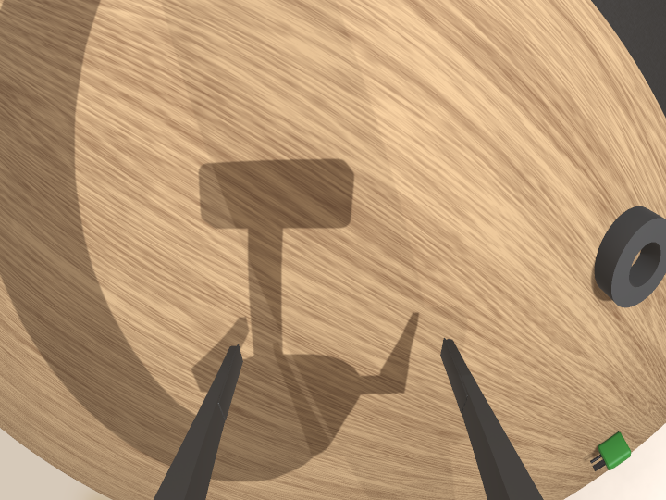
Query: So how far away from us is the surface at <240, 88> in this picture (cm)? Round it.
Result: ~13 cm.
Query: Report the depth difference of the charger at <612, 452> with respect to the surface at <557, 119>. In cm, please. Round it.
Result: ~13 cm.
Query: How far back from the lens is the surface at <83, 61> (cm)? Round it.
Result: ~12 cm.
Query: Which is nearest the camera out of the surface at <207, 73> and the surface at <265, 197>?
Result: The surface at <207, 73>.
